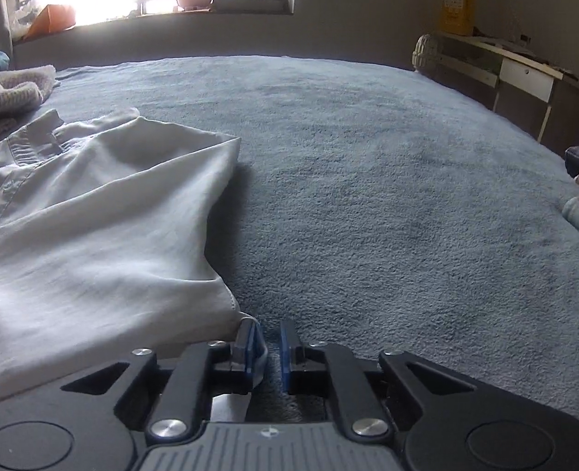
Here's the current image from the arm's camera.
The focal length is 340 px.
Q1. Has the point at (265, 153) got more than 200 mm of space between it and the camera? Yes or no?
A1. yes

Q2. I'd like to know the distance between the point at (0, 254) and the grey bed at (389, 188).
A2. approximately 29.6 cm

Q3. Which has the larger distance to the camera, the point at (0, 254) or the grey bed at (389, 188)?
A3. the grey bed at (389, 188)

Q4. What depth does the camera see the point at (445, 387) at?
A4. approximately 7.3 cm

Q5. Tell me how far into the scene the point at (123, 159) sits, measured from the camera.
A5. approximately 27.4 cm

